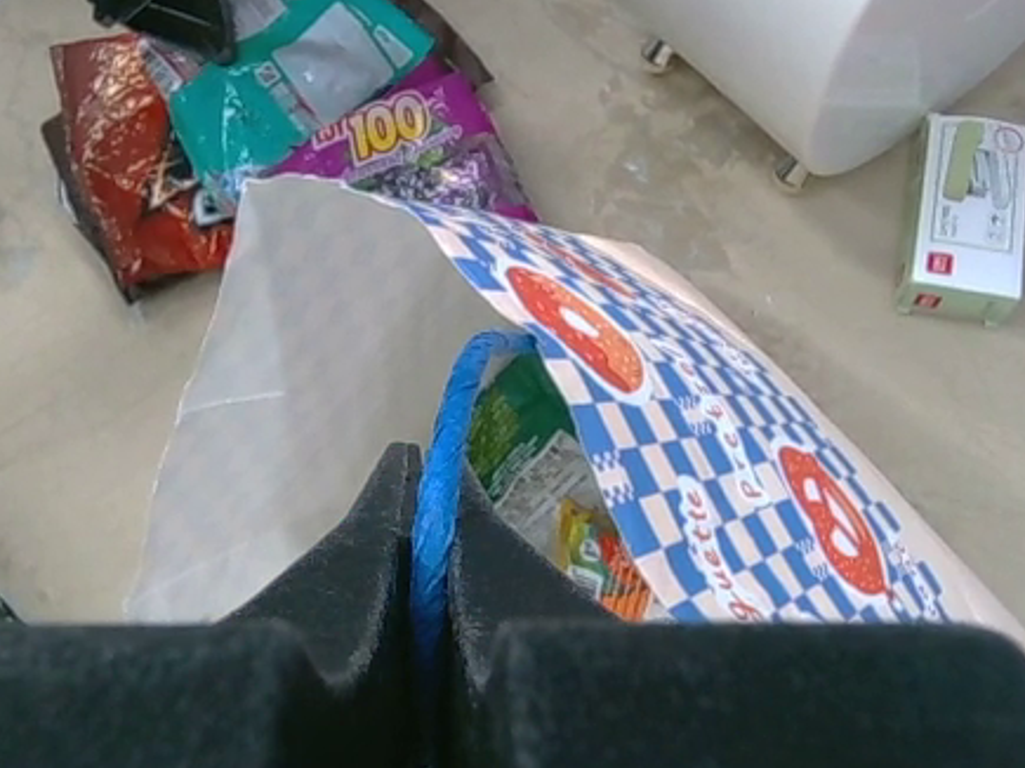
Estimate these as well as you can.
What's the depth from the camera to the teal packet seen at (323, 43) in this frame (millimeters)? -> 578 mm
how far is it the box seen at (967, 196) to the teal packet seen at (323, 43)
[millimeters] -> 386 mm
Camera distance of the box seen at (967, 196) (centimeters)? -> 51 cm
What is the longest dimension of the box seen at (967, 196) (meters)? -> 0.12 m
